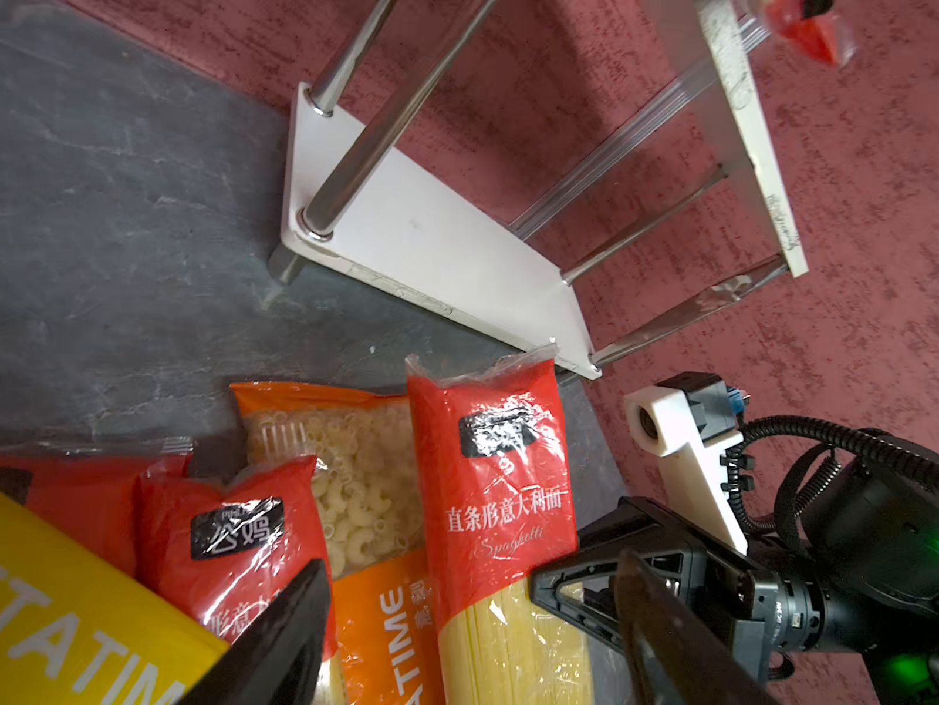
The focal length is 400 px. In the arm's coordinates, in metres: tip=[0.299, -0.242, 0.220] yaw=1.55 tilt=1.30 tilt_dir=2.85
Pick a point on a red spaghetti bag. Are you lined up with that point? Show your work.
Red spaghetti bag: at (490, 436)
Where the gripper would land if lowered straight down: (188, 661)
Offset right in the image ≈ 0.059 m
Offset up in the image ≈ 0.078 m
Image right, in the arm's axes = (cos(yaw), sin(yaw)) = (cos(1.55), sin(1.55)) = (0.021, 1.000)
Image up, in the arm's axes = (-sin(yaw), cos(yaw)) = (-1.000, 0.021)
Move = offset right × image right + offset up × image up = 0.059 × (0.021, 1.000) + 0.078 × (-1.000, 0.021) = (-0.077, 0.061) m
Target = tip + move = (0.299, -0.242) + (-0.077, 0.061) = (0.222, -0.181) m
Length of the move = √((-0.077)² + 0.061²) = 0.098 m
Lined up (within 0.02 m)? 0.098 ≥ 0.02, so no
